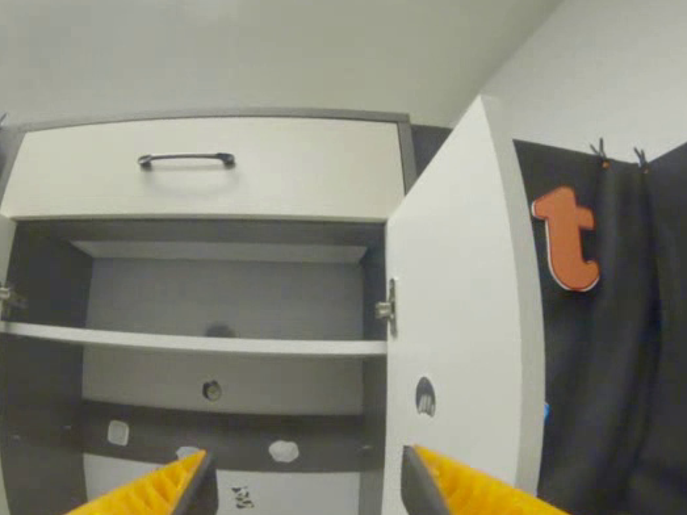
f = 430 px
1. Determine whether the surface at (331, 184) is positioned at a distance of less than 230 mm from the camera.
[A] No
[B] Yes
A
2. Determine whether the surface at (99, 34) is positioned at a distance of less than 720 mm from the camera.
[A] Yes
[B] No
B
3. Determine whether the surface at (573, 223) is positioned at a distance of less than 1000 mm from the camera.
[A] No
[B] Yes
B
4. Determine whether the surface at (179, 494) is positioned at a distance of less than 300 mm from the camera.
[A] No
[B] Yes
B
